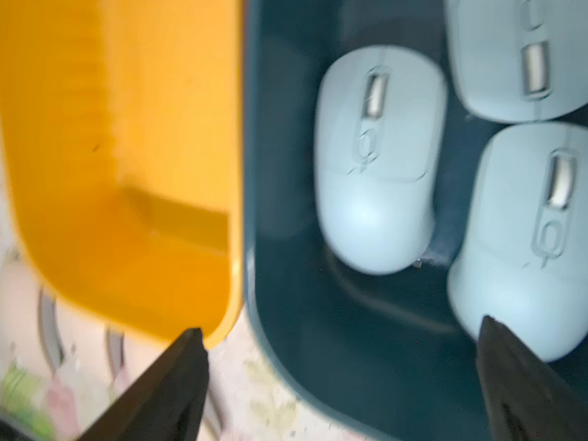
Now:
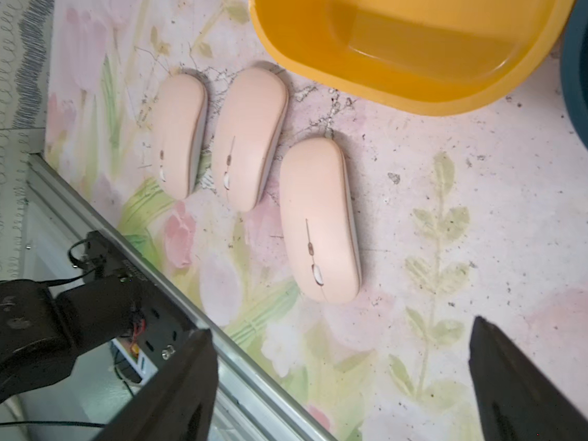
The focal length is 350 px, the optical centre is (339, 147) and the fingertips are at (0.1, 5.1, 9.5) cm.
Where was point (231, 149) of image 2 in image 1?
[73, 335]
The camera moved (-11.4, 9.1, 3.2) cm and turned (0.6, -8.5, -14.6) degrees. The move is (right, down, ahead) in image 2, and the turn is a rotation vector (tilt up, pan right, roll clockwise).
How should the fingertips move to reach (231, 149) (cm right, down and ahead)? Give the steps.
Same point in image 1: (73, 335)
Lens distortion: small
With the camera's turn undone = (73, 335) rotated by (-0.6, 8.5, 14.6) degrees = (112, 261)
Disparity in x = 112 - 231 = -119 px
Pixels from centre = 112 - 339 = -227 px
Depth = (focal length · move right - pixels from centre · move ahead) / disparity = (350 · (-11.4) - (-227) · 3.2) / (-119) = (-3990 - (-726.4)) / (-119) = -3263.6 / (-119) = 27.4 cm
Right of the camera = (x - centre x) · depth / focal length = (231 - 339) · 27.4 / 350 = -8.5 cm
Down from the camera = (y - centre y) · depth / focal length = (149 - 147) · 27.4 / 350 = 0.2 cm
Offset = (right, down, depth) - fingertips = (-8.5, 0.2, 27.4) - (0.1, 5.1, 9.5) = (-8.6, -4.9, 17.9) cm
If I closed now, would that point be between the fingertips? no
